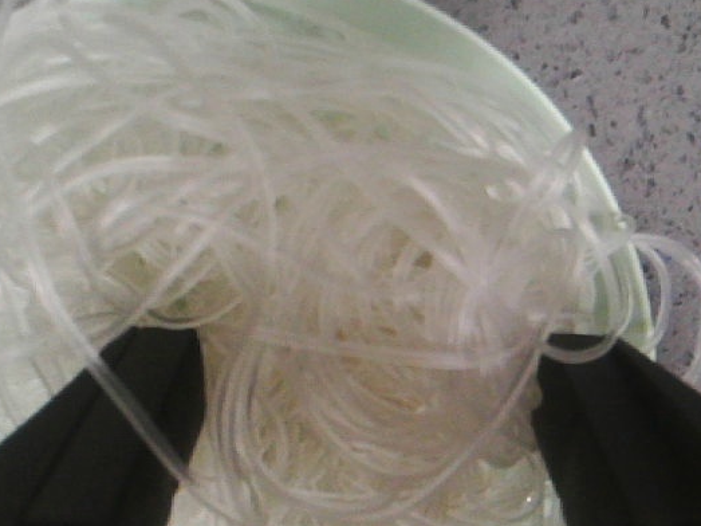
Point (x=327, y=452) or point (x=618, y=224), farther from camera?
point (x=618, y=224)
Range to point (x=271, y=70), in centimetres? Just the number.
12.8
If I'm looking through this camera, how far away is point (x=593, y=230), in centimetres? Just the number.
14.3
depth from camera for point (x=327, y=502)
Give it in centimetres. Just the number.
11.5
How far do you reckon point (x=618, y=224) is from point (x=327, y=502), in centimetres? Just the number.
8.9
